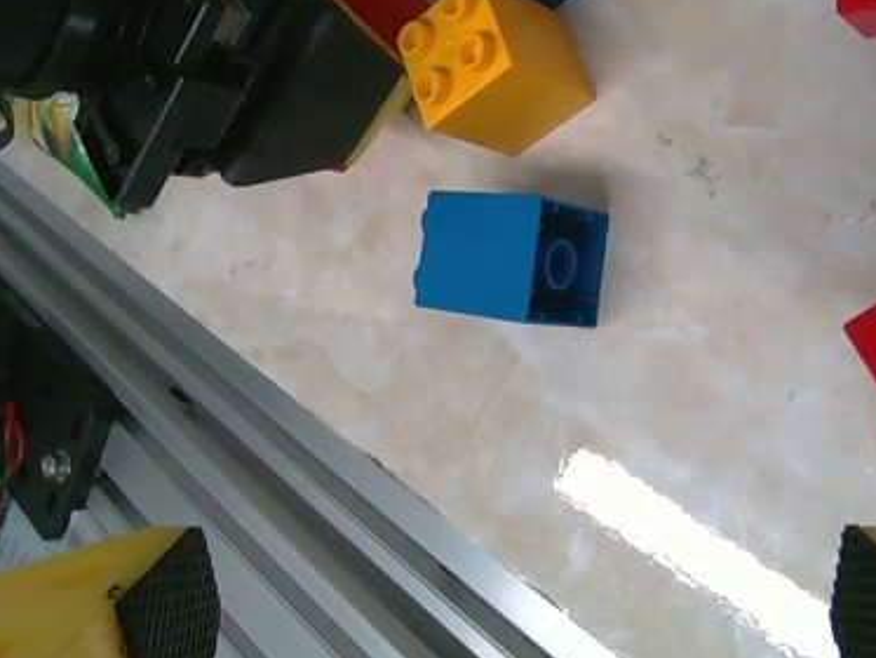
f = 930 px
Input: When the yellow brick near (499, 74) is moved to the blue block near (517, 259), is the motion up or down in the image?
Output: down
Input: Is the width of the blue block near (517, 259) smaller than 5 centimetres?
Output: yes
